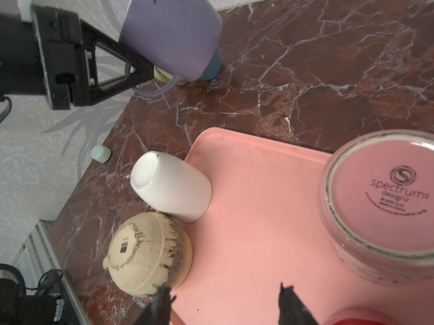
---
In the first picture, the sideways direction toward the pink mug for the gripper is right.
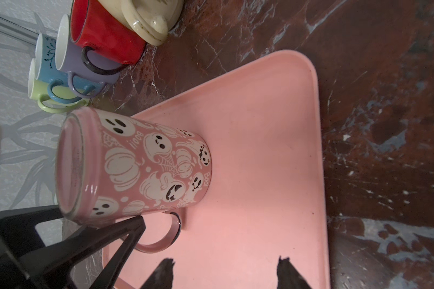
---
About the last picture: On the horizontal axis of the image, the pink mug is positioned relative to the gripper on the left.
